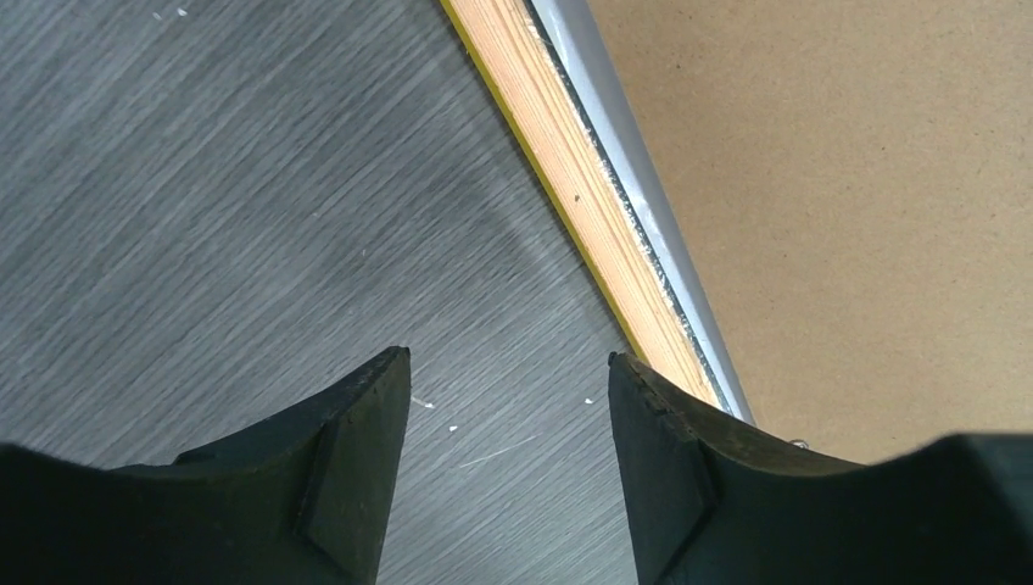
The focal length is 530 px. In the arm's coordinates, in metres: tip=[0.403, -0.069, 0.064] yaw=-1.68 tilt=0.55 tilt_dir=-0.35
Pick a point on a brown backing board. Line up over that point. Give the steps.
Brown backing board: pixel (833, 115)
Going straight down, the gripper lands at: (490, 303)
Offset right in the picture: about 0.123 m
Offset up in the picture: about 0.066 m
Picture right, in the arm's axes = (cos(yaw), sin(yaw)) = (cos(-1.68), sin(-1.68)) = (-0.109, -0.994)
Picture up, in the arm's axes = (-sin(yaw), cos(yaw)) = (0.994, -0.109)
Move = offset right * picture right + offset up * picture up = 0.123 * (-0.109, -0.994) + 0.066 * (0.994, -0.109) = (0.052, -0.129) m
Target = tip + move = (0.403, -0.069) + (0.052, -0.129) = (0.455, -0.198) m
Distance to move = sqrt(0.052^2 + (-0.129)^2) = 0.139 m
Lined up already (within 0.02 m)? 0.139 >= 0.02, so no
